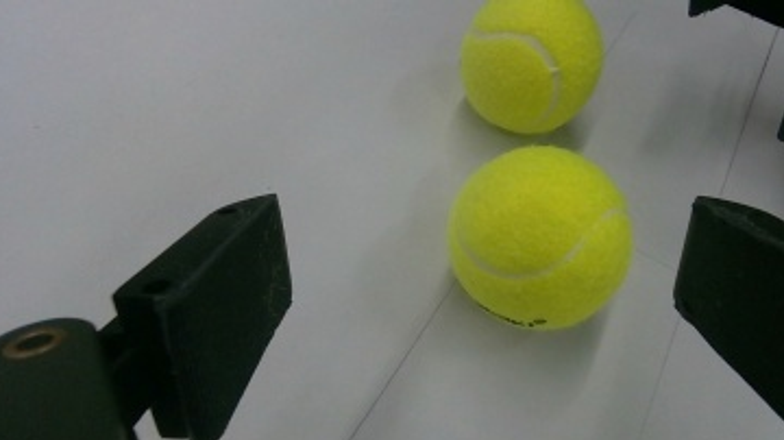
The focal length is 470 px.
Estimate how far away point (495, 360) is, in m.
0.186
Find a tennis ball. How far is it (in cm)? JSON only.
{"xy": [539, 229], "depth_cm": 14.6}
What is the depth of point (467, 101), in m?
0.254
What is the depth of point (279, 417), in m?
0.162
